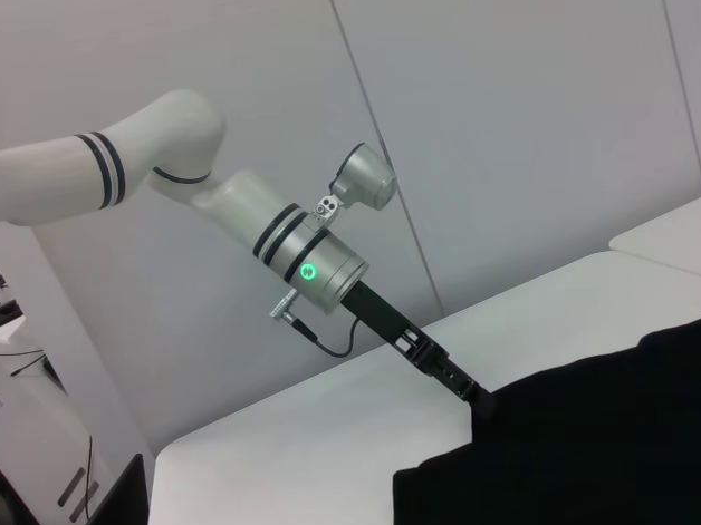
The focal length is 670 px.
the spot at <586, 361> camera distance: 608 millimetres.
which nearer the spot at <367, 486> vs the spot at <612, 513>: The spot at <612, 513>.
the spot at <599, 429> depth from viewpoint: 511 millimetres.
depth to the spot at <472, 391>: 573 millimetres.
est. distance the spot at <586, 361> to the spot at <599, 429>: 106 millimetres.
